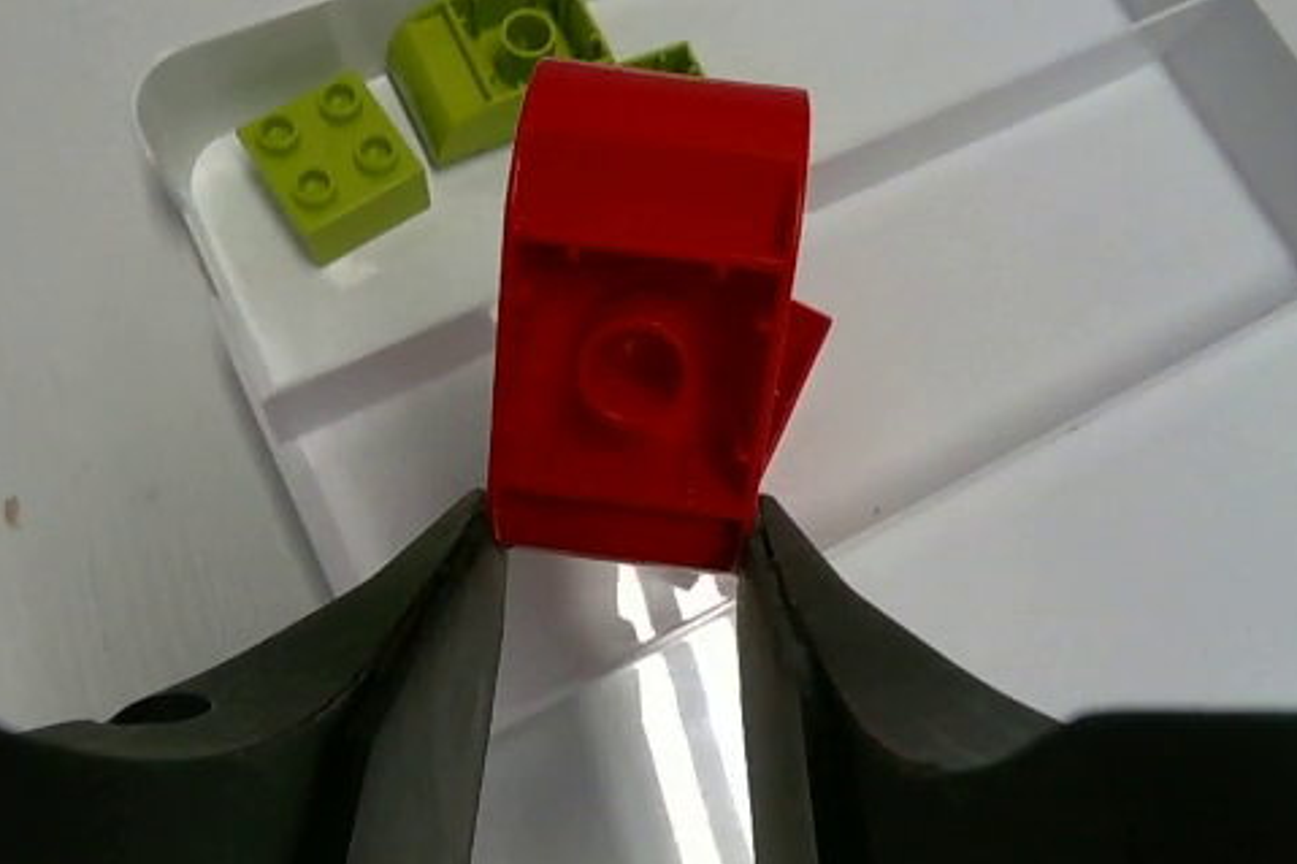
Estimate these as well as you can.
**Does the width of the yellow-green brick at (337, 169) exceed 0.5 inches?**
Yes

**I'd like the distance from the camera to the tray at (1162, 426). Roughly is fine.**
The range from the camera to the tray at (1162, 426) is 11 inches.

**What is the depth value of the yellow-green brick at (337, 169)? Roughly is fine.**
From the viewpoint of this photo, the yellow-green brick at (337, 169) is 10 inches away.

